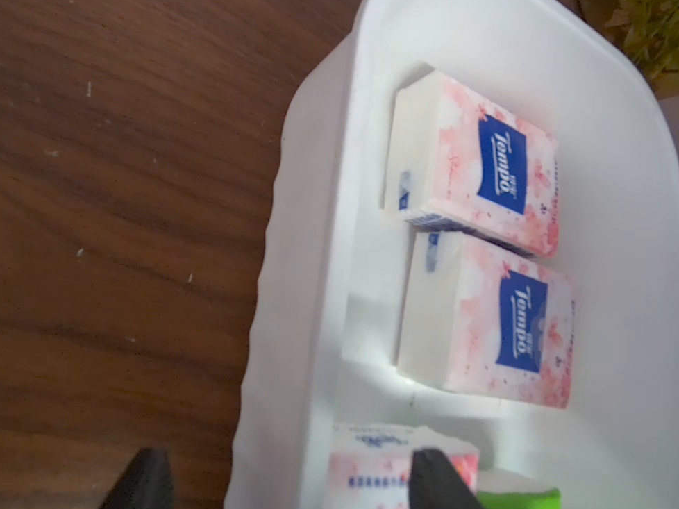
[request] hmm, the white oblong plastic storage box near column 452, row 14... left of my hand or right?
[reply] right
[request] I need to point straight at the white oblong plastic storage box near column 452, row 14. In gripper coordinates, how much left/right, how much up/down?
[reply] 5.2 cm to the right and 6.7 cm up
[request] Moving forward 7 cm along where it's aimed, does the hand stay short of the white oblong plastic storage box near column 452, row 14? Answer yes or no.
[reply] yes
